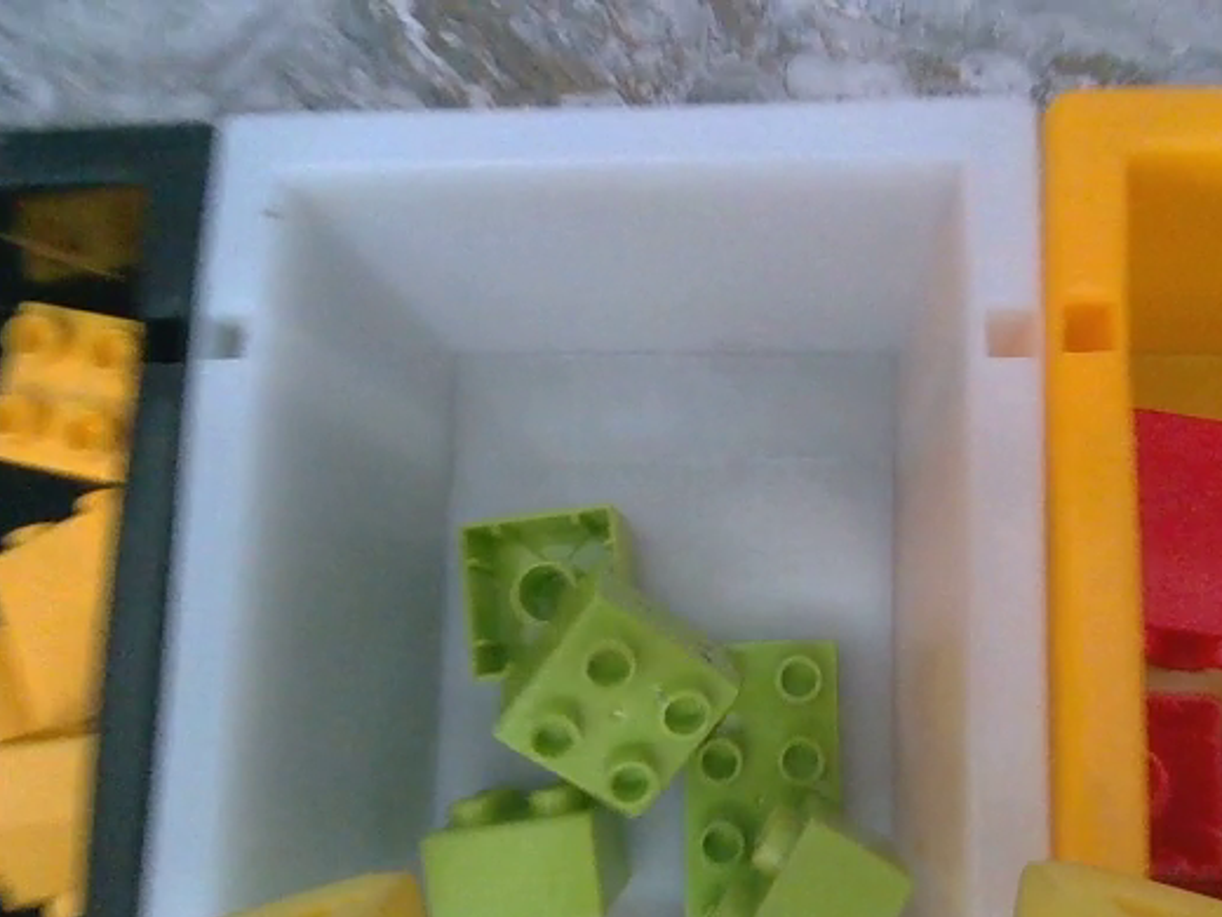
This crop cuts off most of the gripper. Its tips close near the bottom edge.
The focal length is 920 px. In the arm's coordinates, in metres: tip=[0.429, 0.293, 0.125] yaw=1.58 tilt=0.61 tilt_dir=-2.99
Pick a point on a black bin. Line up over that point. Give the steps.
Black bin: pixel (170, 177)
Where the gripper would land: (756, 839)
Offset right in the image ≈ -0.083 m
Offset up in the image ≈ 0.102 m
Image right, in the arm's axes = (cos(yaw), sin(yaw)) = (cos(1.58), sin(1.58)) = (-0.009, 1.000)
Image up, in the arm's axes = (-sin(yaw), cos(yaw)) = (-1.000, -0.009)
Move = offset right × image right + offset up × image up = -0.083 × (-0.009, 1.000) + 0.102 × (-1.000, -0.009) = (-0.101, -0.084) m
Goal = tip + move = (0.429, 0.293) + (-0.101, -0.084) = (0.328, 0.209) m
Length of the move = √((-0.101)² + (-0.084)²) = 0.131 m
Lined up before moving (within 0.02 m)? 0.131 ≥ 0.02, so no
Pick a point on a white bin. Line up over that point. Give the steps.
White bin: pixel (967, 471)
Where the gripper would land: (756, 839)
Offset right in the image ≈ 0.031 m
Offset up in the image ≈ 0.052 m
Image right, in the arm's axes = (cos(yaw), sin(yaw)) = (cos(1.58), sin(1.58)) = (-0.009, 1.000)
Image up, in the arm's axes = (-sin(yaw), cos(yaw)) = (-1.000, -0.009)
Move = offset right × image right + offset up × image up = 0.031 × (-0.009, 1.000) + 0.052 × (-1.000, -0.009) = (-0.052, 0.031) m
Goal = tip + move = (0.429, 0.293) + (-0.052, 0.031) = (0.377, 0.324) m
Length of the move = √((-0.052)² + 0.031²) = 0.061 m
Lined up before moving (within 0.02 m)? 0.061 ≥ 0.02, so no
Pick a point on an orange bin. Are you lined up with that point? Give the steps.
Orange bin: pixel (1084, 591)
Where the gripper would land: (756, 839)
Offset right in the image ≈ 0.044 m
Offset up in the image ≈ 0.035 m
Image right, in the arm's axes = (cos(yaw), sin(yaw)) = (cos(1.58), sin(1.58)) = (-0.009, 1.000)
Image up, in the arm's axes = (-sin(yaw), cos(yaw)) = (-1.000, -0.009)
Move = offset right × image right + offset up × image up = 0.044 × (-0.009, 1.000) + 0.035 × (-1.000, -0.009) = (-0.035, 0.044) m
Goal = tip + move = (0.429, 0.293) + (-0.035, 0.044) = (0.394, 0.337) m
Length of the move = √((-0.035)² + 0.044²) = 0.056 m
Lined up (within 0.02 m)? 0.056 ≥ 0.02, so no
